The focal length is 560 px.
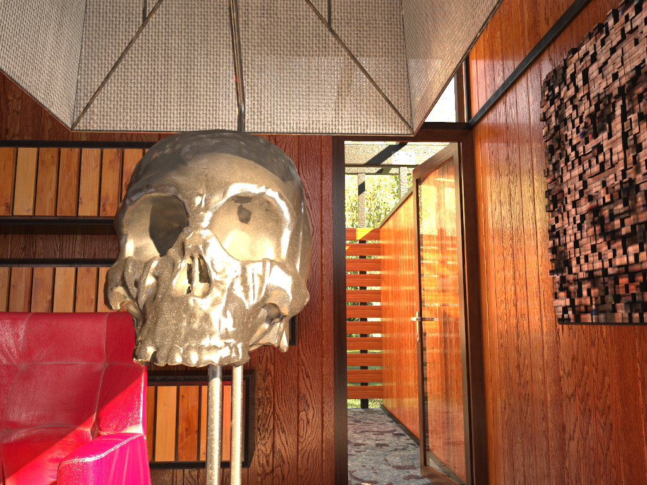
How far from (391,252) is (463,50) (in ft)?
16.8

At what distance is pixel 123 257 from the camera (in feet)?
1.01

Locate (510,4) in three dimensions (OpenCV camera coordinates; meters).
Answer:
(0.82, -1.05, 2.46)

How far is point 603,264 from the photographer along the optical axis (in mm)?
1596

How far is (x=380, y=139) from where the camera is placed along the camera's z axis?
294cm

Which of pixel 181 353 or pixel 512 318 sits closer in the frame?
pixel 181 353

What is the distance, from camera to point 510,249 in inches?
96.3

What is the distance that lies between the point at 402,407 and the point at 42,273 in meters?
3.37

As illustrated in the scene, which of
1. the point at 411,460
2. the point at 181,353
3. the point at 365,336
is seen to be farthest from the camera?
the point at 365,336

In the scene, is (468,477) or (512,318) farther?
(468,477)

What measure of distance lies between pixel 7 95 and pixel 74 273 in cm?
112

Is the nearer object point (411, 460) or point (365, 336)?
point (411, 460)

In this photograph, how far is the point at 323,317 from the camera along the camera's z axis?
9.20 feet

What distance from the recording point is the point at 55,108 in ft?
1.54

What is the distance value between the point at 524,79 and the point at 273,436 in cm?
197

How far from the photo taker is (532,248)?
223 centimetres

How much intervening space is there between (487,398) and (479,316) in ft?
1.32

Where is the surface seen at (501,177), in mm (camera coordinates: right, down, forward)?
(813, -299, 2561)

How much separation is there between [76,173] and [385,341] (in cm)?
397

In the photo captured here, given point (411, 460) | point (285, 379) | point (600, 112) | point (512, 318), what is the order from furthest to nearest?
point (411, 460) → point (285, 379) → point (512, 318) → point (600, 112)

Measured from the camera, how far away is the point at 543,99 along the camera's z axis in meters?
1.97

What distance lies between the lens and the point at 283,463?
270 centimetres

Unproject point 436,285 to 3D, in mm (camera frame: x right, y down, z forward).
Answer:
(660, 253, 3277)
